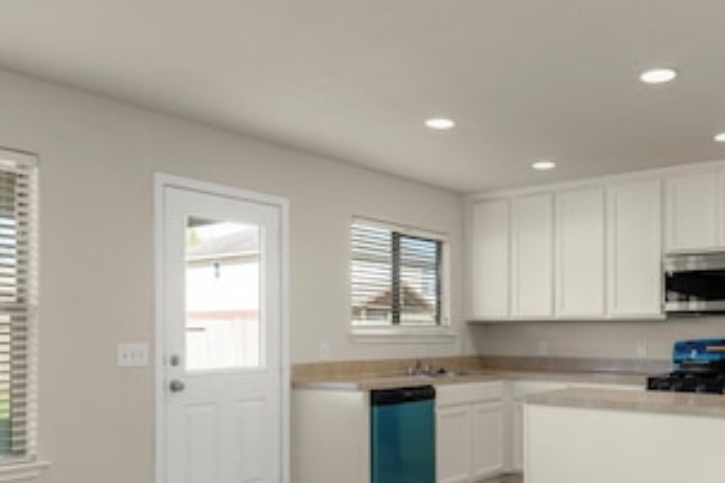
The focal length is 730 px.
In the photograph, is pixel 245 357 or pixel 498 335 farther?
pixel 498 335

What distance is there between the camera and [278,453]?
15.5ft

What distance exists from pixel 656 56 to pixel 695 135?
141 cm

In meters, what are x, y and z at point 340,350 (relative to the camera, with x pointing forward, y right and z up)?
(5.27, -0.14, -0.80)

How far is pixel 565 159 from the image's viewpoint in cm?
508

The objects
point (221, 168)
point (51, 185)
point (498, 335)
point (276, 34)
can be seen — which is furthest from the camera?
point (498, 335)

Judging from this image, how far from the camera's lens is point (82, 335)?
3864 mm

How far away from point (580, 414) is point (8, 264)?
2796 millimetres

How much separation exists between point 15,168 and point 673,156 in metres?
3.95

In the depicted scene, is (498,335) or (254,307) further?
(498,335)

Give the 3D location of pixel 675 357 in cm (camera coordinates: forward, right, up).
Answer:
(505, 231, -85)

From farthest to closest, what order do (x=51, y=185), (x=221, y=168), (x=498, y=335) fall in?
(x=498, y=335), (x=221, y=168), (x=51, y=185)

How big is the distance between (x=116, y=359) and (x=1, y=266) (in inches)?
28.0

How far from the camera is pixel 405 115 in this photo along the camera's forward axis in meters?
4.22

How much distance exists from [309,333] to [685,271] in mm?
2721

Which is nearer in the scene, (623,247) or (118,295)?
(118,295)

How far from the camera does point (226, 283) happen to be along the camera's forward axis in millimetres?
4595

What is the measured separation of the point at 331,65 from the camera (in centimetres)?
348

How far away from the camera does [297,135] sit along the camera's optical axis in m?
4.71

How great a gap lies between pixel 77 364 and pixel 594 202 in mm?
3833

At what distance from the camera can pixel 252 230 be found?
4.79 metres

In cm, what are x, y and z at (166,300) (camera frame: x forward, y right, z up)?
(424, -107, -35)

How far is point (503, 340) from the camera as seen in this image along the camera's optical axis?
6.53 metres
